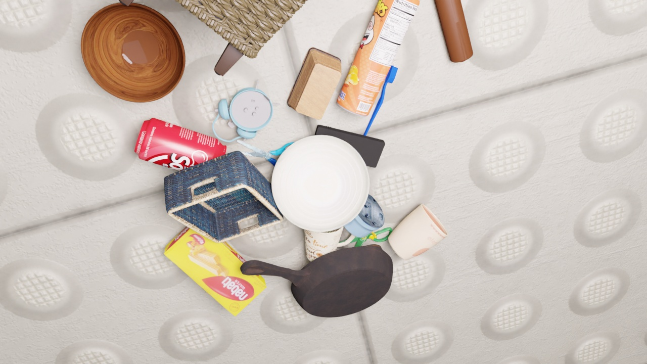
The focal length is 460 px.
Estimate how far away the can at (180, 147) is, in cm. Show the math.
Edge pixels: (141, 126), (225, 153)
Real size ≈ 15.4 cm
Size in the image = √((225 − 141)² + (153 − 126)²) = 88 px
Depth = focal length × real size / size in the image = 460 × 15.4 / 88 = 80.5 cm
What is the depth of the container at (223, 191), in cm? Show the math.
Edge pixels: (169, 215), (267, 181)
Real size ≈ 18.4 cm
Size in the image = √((267 − 169)² + (215 − 181)²) = 104 px
Depth = focal length × real size / size in the image = 460 × 18.4 / 104 = 81.4 cm
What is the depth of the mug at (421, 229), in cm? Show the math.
Edge pixels: (393, 250), (437, 217)
Real size ≈ 11.7 cm
Size in the image = √((437 − 393)² + (250 − 217)²) = 55 px
Depth = focal length × real size / size in the image = 460 × 11.7 / 55 = 97.9 cm
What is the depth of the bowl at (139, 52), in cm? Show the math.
Edge pixels: (81, 54), (185, 54)
Real size ≈ 16.1 cm
Size in the image = 185 − 81 = 104 px
Depth = focal length × real size / size in the image = 460 × 16.1 / 104 = 71.2 cm
